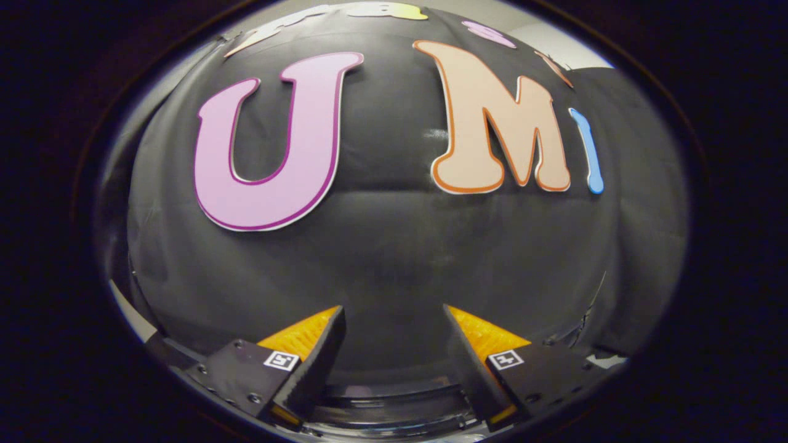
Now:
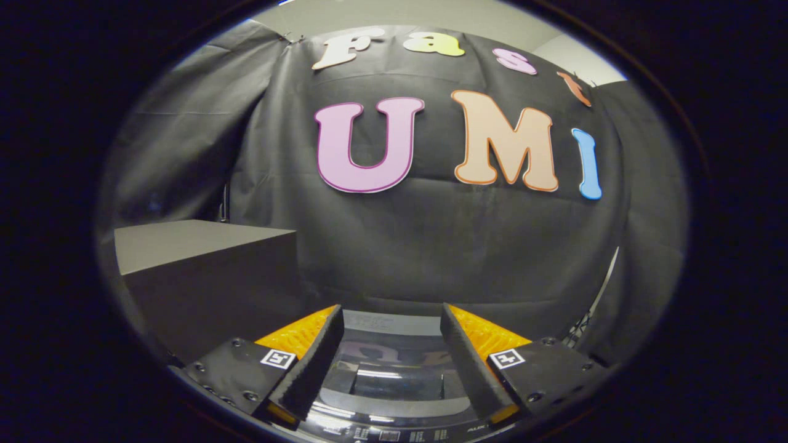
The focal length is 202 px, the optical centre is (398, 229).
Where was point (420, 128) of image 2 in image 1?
[355, 95]
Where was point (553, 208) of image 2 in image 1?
[566, 213]
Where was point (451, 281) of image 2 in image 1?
[437, 344]
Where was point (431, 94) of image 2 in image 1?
[377, 49]
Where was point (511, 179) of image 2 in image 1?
[522, 179]
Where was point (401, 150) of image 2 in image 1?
[318, 141]
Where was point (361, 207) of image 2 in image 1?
[263, 256]
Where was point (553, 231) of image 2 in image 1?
[566, 246]
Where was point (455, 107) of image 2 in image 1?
[422, 63]
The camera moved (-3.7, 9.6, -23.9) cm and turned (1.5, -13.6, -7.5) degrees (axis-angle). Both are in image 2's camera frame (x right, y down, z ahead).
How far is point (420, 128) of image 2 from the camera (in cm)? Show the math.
Same point in image 1: (355, 95)
Lens distortion: too large to triangulate
Depth by eye ≈ 45.0 cm
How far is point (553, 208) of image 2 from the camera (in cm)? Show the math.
Same point in image 1: (566, 213)
Lens distortion: too large to triangulate
Depth by eye ≈ 45.3 cm
